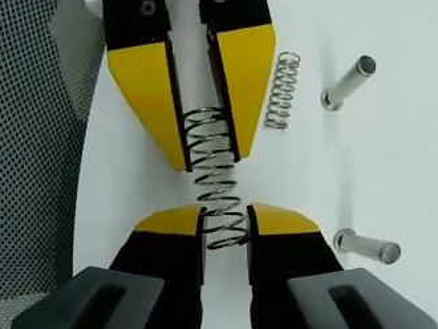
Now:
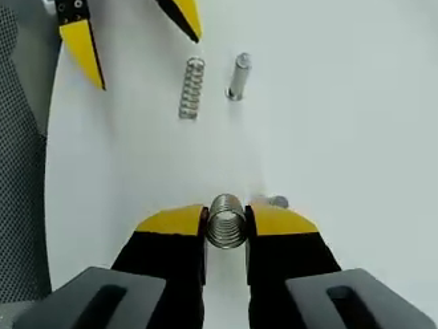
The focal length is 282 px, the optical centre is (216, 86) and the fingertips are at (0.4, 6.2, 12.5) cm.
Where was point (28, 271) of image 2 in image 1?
[47, 271]
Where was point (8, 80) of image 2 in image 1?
[44, 52]
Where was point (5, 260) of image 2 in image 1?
[22, 258]
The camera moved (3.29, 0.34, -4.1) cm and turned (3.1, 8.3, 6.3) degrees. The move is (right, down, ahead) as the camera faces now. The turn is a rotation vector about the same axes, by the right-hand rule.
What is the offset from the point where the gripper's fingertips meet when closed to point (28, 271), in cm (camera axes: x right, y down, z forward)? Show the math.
In image 1: (47, 271)
Lens distortion: large, but it mostly cancels out here
Without the rotation = (47, 271) rotated by (-3.1, -8.3, -6.3) degrees = (3, 338)
Parallax in y = 338 - 271 = 67 px
Pixels from centre = 338 - 86 = 252 px
Depth = (focal length * move down - pixels from centre * move ahead) / parallax = (282 * 0.34 - 252 * (-4.1)) / 67 = (95.88 - (-1033.2)) / 67 = 1129.08 / 67 = 16.9 cm
Right of the camera: about -16.9 cm
Down from the camera: about 16.7 cm
From the fingertips = (right, down, depth) - fingertips = (-16.9, 16.7, 16.9) - (0.4, 6.2, 12.5) = (-17.3, 10.5, 4.4) cm
Is that point where the fingertips would close? no
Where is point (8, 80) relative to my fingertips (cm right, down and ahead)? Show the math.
In image 1: (44, 52)
Lens distortion: too large to triangulate
Depth: about 21.1 cm
Right of the camera: about -19.4 cm
Down from the camera: about -0.5 cm
From the fingertips = (right, down, depth) - fingertips = (-19.4, -0.5, 21.1) - (0.4, 6.2, 12.5) = (-19.8, -6.7, 8.6) cm
Is that point where the fingertips would close? no
